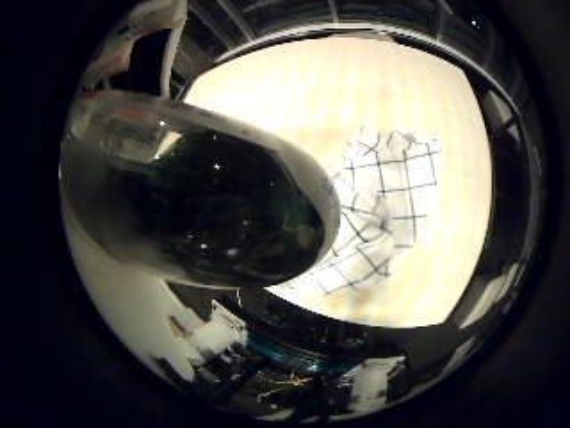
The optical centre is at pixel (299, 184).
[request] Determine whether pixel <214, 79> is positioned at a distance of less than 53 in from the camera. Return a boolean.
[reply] True
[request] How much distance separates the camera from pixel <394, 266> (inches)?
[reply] Roughly 8.0 in.
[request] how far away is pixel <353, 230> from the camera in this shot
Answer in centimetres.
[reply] About 21.8 cm from the camera.
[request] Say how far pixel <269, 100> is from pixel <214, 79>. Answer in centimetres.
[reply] 67.4 cm or so.
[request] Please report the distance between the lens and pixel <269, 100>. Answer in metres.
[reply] Pixel <269, 100> sits about 0.440 m away.
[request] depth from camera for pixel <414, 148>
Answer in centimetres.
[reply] Depth: 22.9 cm.
